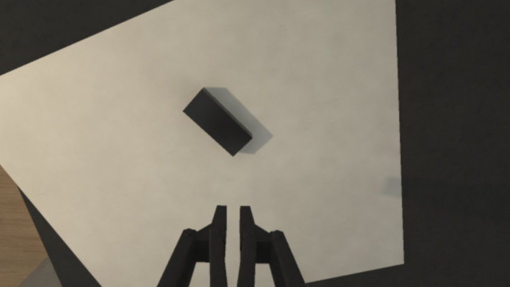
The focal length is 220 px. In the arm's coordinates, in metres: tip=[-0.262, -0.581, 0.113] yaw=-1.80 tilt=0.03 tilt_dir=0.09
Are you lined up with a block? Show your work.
Block: pixel (218, 122)
Spot straight below the gripper: (235, 160)
Error right in the picture: about -0.017 m
Error up in the picture: about 0.044 m
Picture right, in the arm's axes = (cos(yaw), sin(yaw)) = (cos(-1.80), sin(-1.80)) = (-0.227, -0.974)
Picture up, in the arm's axes = (-sin(yaw), cos(yaw)) = (0.974, -0.227)
Move = error right * picture right + error up * picture up = -0.017 * (-0.227, -0.974) + 0.044 * (0.974, -0.227) = (0.047, 0.007) m
New position = tip + move = (-0.262, -0.581) + (0.047, 0.007) = (-0.215, -0.574) m
Length of the move = sqrt(0.047^2 + 0.007^2) = 0.048 m
Lined up (within 0.02 m)? 0.048 >= 0.02, so no
